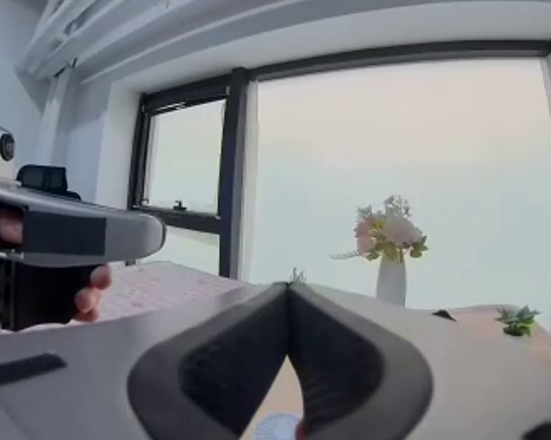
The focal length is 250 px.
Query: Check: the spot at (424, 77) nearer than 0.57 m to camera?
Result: Nope
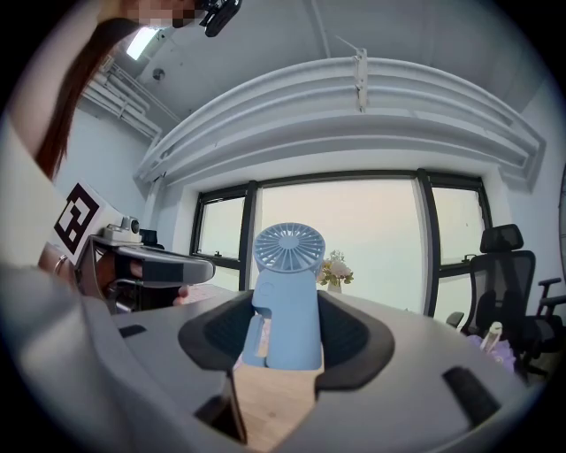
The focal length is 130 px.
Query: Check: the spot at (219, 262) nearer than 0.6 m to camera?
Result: Nope
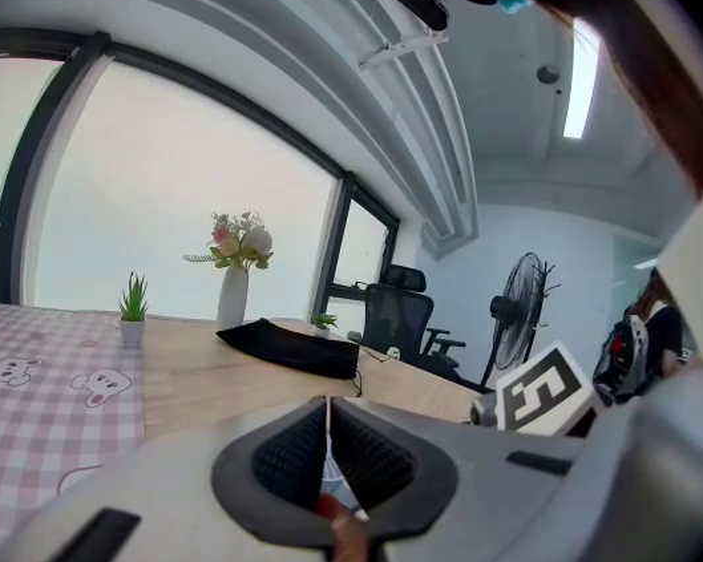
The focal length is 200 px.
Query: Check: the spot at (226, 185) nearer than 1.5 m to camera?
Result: Yep
